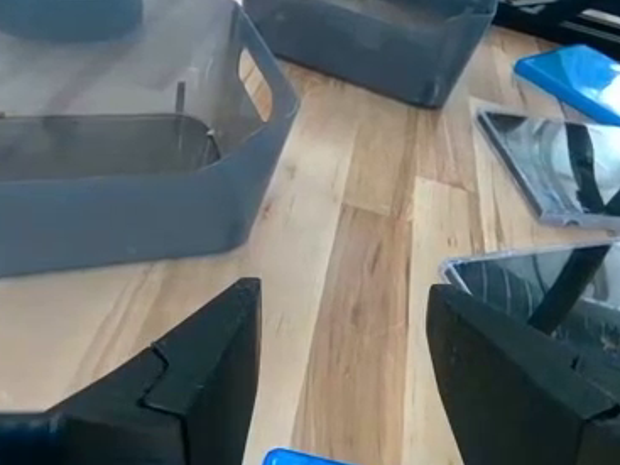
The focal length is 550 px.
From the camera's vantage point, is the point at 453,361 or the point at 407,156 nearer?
the point at 453,361

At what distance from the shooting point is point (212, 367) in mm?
69

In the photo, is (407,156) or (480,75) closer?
(407,156)

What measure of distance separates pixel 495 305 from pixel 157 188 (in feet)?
0.595

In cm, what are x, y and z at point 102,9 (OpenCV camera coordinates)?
(-11.6, -12.5, 30.0)

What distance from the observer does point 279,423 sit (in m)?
0.218

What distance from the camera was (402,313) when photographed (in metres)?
0.275

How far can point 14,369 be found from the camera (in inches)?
8.29

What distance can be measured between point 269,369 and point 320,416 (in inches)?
1.15

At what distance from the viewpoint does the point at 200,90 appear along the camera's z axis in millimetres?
343

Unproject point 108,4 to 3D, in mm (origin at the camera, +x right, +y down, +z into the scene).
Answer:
(-112, -127, 299)

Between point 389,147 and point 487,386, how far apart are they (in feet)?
1.045

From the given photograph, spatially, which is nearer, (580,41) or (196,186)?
(196,186)

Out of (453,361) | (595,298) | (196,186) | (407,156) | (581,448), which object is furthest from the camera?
(407,156)

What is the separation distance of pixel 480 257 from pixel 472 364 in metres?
0.240

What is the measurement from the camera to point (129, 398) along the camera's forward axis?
62 mm

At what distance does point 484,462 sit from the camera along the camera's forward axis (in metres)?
0.084

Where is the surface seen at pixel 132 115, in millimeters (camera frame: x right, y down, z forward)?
(-112, -74, 344)

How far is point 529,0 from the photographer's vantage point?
0.613m

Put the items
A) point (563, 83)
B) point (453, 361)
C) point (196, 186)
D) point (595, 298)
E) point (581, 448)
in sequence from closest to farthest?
point (581, 448), point (453, 361), point (196, 186), point (595, 298), point (563, 83)

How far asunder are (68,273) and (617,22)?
657 millimetres

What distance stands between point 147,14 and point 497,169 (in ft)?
0.846

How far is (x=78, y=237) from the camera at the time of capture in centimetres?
23.4
